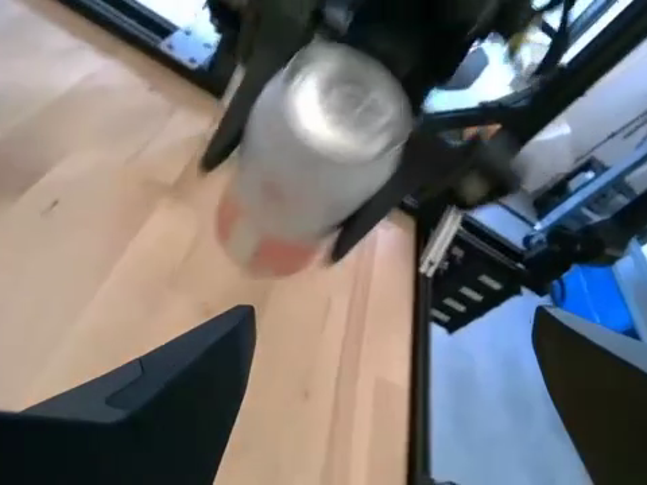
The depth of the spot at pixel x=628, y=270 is 239.0 centimetres.
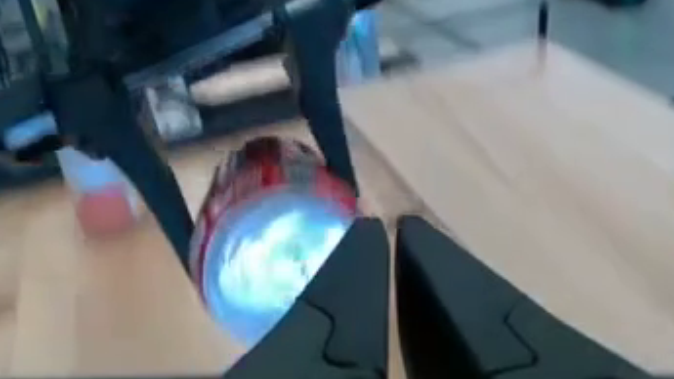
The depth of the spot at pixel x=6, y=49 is 196.8 centimetres.
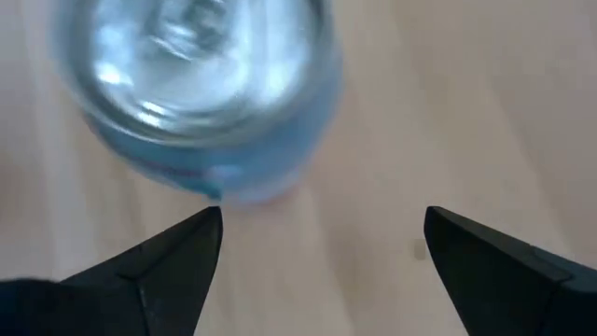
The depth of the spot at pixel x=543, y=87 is 20.7 centimetres.
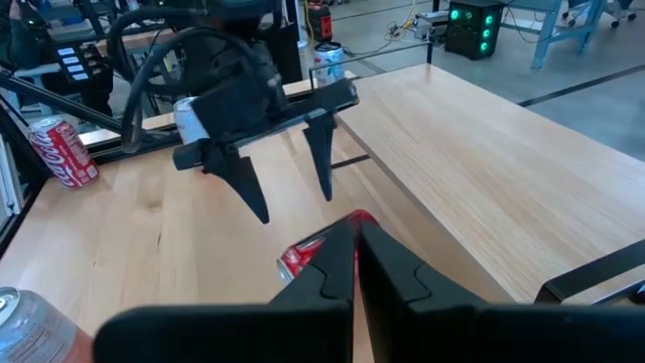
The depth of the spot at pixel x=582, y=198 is 25.6 centimetres.
